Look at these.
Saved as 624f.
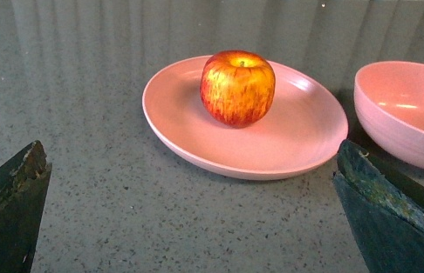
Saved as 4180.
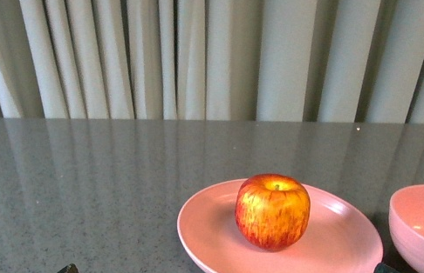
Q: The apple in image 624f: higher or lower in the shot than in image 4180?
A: higher
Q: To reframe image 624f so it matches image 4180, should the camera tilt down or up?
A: up
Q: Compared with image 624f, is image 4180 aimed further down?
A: no
